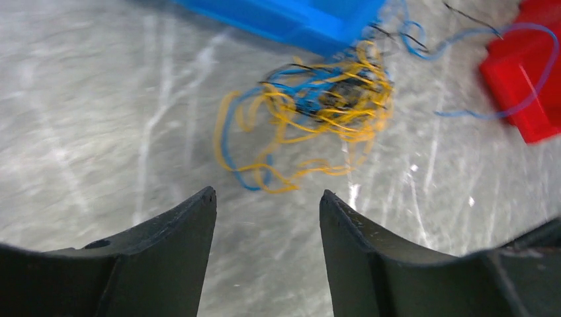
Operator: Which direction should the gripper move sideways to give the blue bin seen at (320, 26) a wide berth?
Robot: left
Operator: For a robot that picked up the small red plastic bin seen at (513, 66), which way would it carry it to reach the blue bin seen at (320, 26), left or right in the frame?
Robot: left
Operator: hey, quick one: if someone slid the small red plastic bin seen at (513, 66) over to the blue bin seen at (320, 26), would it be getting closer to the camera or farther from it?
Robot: closer
